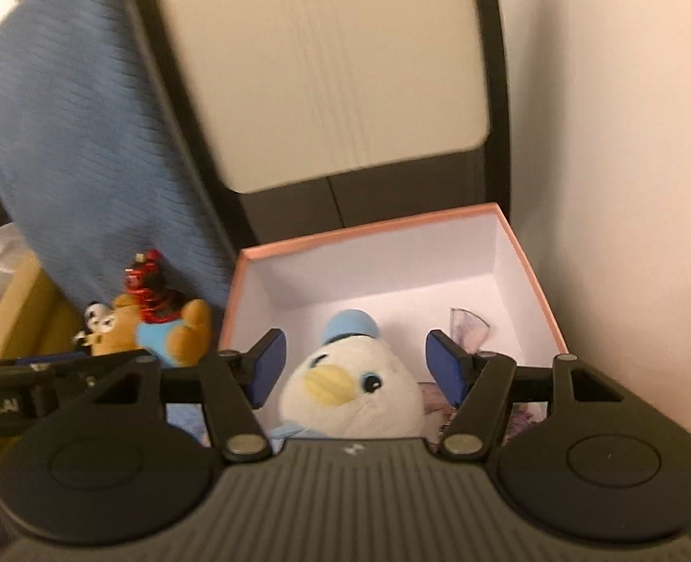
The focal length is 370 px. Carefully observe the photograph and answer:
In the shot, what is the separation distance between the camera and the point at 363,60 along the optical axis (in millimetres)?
306

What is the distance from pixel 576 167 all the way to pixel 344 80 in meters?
0.327

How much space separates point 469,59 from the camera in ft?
0.998

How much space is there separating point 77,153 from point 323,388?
39.6cm

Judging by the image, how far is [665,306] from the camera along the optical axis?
26.5 cm

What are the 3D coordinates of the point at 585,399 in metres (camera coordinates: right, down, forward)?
(0.060, 0.031, 0.075)

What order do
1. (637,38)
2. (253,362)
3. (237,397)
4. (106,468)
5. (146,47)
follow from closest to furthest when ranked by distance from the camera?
(106,468) < (237,397) < (253,362) < (637,38) < (146,47)

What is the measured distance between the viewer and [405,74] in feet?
1.039

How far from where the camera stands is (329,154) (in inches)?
14.72

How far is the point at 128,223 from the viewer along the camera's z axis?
1.365 feet

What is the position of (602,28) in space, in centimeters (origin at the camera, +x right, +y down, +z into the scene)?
(27.1, -26.2, 24.7)

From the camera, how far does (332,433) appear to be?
0.278m

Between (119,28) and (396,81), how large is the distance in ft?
0.954

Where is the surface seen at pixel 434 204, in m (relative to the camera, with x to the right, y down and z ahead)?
(0.225, -0.193, 0.905)

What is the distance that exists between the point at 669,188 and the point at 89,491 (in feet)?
1.330

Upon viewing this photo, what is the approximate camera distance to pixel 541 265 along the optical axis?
1.944 ft

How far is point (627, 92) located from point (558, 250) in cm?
30.4

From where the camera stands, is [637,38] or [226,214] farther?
[226,214]

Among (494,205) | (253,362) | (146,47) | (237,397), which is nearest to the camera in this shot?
(237,397)

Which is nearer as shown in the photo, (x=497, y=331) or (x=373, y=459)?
(x=373, y=459)

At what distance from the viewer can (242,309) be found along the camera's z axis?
400mm

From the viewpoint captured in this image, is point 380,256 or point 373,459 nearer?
point 373,459

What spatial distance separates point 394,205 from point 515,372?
0.858 m
